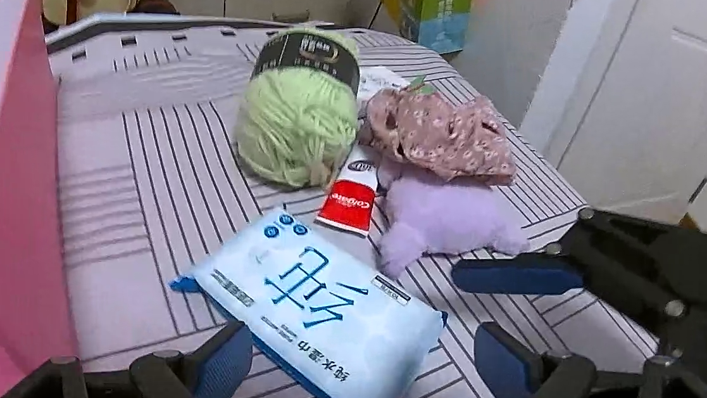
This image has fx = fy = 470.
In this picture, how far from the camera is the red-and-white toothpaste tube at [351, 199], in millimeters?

Around 301mm.

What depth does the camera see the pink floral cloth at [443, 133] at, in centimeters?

Around 26.8cm.

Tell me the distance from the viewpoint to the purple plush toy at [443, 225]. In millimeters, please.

Around 271mm.

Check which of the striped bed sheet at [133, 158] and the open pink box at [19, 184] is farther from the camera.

The striped bed sheet.

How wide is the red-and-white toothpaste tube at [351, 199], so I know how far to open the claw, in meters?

Around 0.030m.

